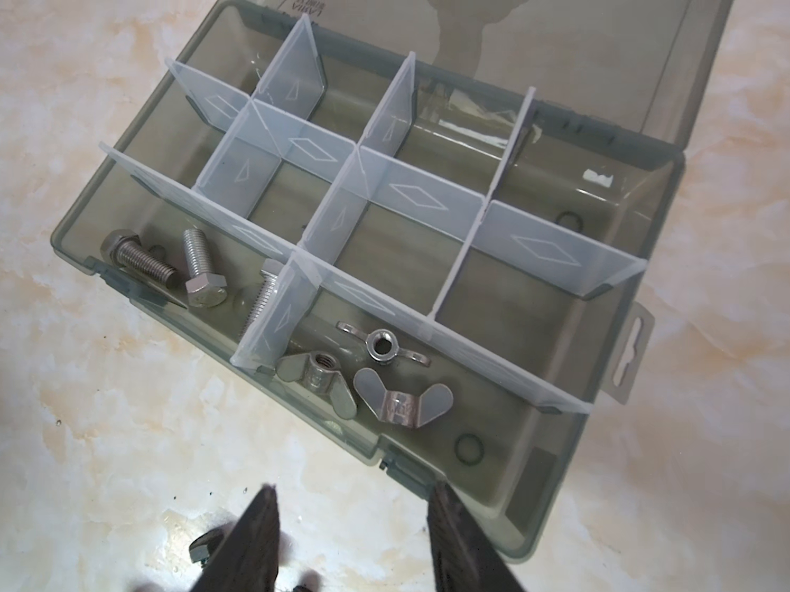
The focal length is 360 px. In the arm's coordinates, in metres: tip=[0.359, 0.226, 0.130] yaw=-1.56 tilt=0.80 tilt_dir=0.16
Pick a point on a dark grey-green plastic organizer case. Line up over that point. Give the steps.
Dark grey-green plastic organizer case: pixel (507, 510)
Where the gripper would land: (373, 472)
Offset right in the image ≈ 0.062 m
Offset up in the image ≈ -0.018 m
Image right, in the arm's axes = (cos(yaw), sin(yaw)) = (cos(-1.56), sin(-1.56)) = (0.011, -1.000)
Image up, in the arm's axes = (-sin(yaw), cos(yaw)) = (1.000, 0.011)
Move = offset right * image right + offset up * image up = 0.062 * (0.011, -1.000) + (-0.018) * (1.000, 0.011) = (-0.017, -0.062) m
Target = tip + move = (0.359, 0.226) + (-0.017, -0.062) = (0.342, 0.164) m
Distance to move = sqrt((-0.017)^2 + (-0.062)^2) = 0.064 m
Lined up already (within 0.02 m)? 0.064 >= 0.02, so no
